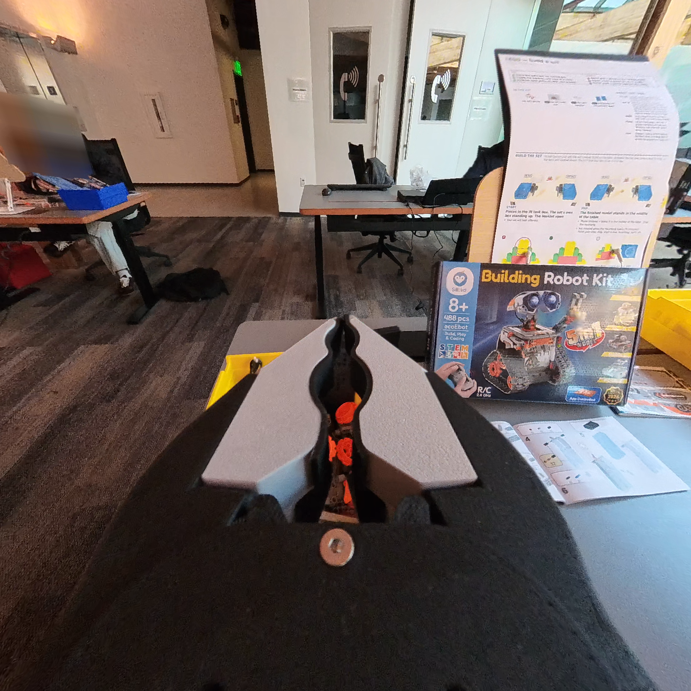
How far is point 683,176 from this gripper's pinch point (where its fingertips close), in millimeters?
2610

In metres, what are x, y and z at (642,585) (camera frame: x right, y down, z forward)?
(0.319, 0.258, 0.311)

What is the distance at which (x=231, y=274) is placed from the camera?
8.802 ft

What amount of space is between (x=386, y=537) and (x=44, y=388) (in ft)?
7.061

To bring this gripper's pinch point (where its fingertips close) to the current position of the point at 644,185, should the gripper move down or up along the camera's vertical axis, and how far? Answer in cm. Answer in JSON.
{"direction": "up", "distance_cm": 25.8}

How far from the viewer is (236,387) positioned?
3.59 inches

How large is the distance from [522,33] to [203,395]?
204.49 inches

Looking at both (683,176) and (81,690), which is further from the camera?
(683,176)

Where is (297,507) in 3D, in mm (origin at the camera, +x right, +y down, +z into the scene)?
(-53, 179, 320)

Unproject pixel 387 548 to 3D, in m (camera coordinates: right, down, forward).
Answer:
(0.007, 0.035, 0.050)

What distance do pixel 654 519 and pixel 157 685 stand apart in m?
0.553

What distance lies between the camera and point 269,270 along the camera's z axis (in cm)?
276.4

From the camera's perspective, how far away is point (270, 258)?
3.019 meters

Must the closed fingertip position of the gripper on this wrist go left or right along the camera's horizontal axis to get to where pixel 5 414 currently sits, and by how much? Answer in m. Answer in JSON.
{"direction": "left", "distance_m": 1.598}

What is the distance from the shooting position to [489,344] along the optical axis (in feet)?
1.558

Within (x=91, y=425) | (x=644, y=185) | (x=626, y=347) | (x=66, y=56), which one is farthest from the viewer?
(x=66, y=56)

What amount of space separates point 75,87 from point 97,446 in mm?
6855

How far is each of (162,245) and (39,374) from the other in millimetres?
2186

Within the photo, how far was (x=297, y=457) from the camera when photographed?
0.069m

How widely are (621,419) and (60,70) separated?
8.031 metres

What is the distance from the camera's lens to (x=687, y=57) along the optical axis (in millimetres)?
3296

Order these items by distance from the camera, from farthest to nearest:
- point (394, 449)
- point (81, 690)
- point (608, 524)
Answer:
point (608, 524)
point (394, 449)
point (81, 690)

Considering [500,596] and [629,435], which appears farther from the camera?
[629,435]

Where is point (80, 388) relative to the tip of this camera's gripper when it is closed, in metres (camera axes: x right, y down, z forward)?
(-1.374, 0.240, 1.352)

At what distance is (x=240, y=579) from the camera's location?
47mm

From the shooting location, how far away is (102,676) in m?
0.038

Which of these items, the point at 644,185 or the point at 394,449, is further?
the point at 644,185
